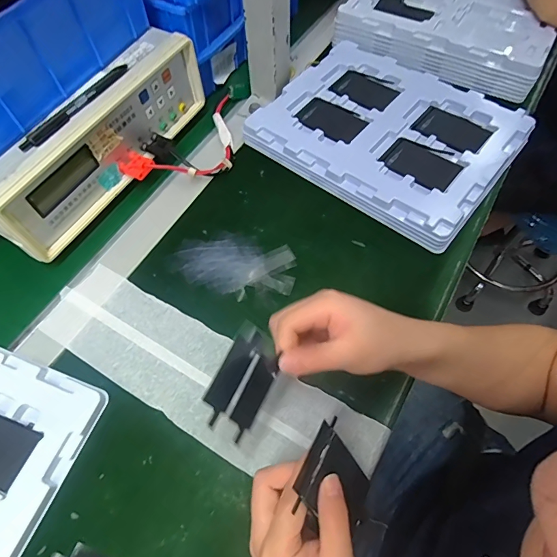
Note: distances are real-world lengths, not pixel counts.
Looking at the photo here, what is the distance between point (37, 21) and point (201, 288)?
0.274 m

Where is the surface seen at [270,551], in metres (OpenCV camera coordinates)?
(-0.005, 0.169, 0.238)

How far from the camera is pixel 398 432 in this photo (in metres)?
0.546

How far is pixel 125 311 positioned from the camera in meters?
0.399

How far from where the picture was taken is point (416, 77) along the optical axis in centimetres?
51.1

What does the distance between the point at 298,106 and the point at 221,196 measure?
15.3cm

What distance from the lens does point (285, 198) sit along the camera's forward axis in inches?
18.44

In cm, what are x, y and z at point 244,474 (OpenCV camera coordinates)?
(-2.8, 16.3, 32.1)

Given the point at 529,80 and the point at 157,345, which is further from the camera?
the point at 529,80

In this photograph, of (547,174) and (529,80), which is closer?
(529,80)

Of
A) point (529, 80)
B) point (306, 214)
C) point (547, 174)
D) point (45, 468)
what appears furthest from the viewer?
point (547, 174)

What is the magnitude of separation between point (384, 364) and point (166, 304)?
0.749 ft

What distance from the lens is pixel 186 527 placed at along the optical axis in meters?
0.303

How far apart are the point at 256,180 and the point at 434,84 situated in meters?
0.261

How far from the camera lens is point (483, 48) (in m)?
0.513

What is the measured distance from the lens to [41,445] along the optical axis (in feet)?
1.068

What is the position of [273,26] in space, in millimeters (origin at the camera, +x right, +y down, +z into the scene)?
(-6, -285, 458)

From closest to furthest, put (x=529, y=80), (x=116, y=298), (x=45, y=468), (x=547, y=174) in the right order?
1. (x=45, y=468)
2. (x=116, y=298)
3. (x=529, y=80)
4. (x=547, y=174)

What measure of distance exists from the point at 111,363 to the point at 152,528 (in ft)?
0.483

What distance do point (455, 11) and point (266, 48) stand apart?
0.908 feet

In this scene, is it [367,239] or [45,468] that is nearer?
[45,468]

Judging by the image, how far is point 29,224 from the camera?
0.386m

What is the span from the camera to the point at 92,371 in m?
0.367
